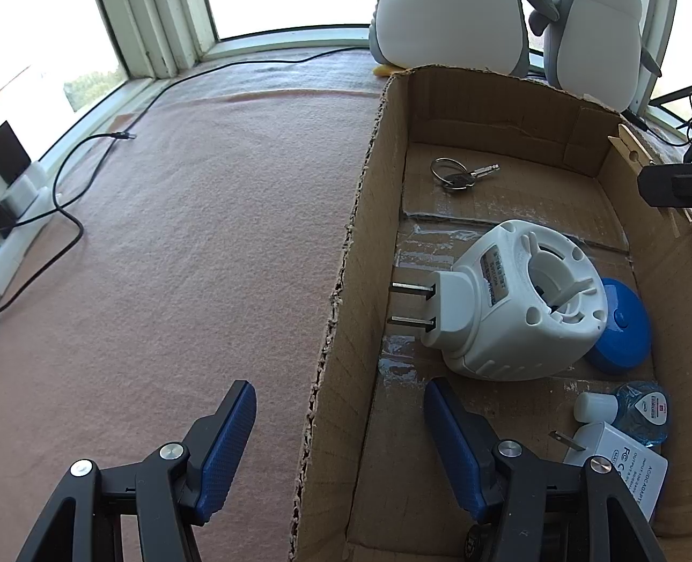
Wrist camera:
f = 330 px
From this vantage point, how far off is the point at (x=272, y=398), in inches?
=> Estimated at 5.2 inches.
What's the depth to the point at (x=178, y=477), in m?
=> The point at (x=178, y=477) sits about 0.063 metres away.
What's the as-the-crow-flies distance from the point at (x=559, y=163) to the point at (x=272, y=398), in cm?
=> Best guess: 24.6 centimetres.
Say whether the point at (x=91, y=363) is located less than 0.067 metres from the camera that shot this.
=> no
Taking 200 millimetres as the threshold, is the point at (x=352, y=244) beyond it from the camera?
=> no
